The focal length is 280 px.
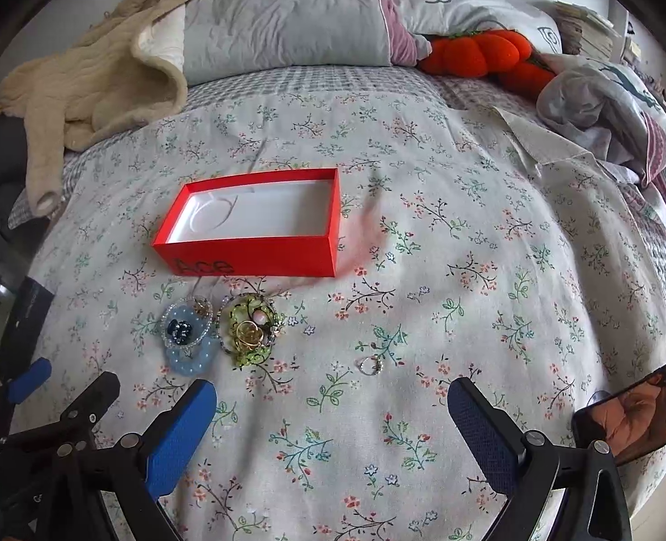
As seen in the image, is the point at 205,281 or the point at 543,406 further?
the point at 205,281

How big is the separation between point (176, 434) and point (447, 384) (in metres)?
0.20

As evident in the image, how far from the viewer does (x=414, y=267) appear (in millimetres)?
263

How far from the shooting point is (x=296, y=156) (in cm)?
37.9

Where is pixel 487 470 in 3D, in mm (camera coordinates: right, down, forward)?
(50, 62, 61)

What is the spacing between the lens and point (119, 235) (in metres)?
0.32

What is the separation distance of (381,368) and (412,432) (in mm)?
59

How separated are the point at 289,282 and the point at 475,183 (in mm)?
273

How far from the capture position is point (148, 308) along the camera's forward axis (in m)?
0.26

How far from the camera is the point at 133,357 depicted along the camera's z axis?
224 mm

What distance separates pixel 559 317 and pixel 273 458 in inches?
11.86

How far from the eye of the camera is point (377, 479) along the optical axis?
0.16 meters

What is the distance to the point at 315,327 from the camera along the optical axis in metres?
0.23

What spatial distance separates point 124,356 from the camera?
8.84 inches

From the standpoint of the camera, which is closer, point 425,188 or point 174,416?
point 174,416

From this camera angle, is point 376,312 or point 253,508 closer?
point 253,508

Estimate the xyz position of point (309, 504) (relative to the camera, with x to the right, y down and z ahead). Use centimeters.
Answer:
(-1.7, 16.8, 14.7)

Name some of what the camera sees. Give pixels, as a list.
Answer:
- blue bead bracelet (193, 362)
- small silver ring (370, 367)
- green bracelet (251, 329)
- dark phone (637, 411)
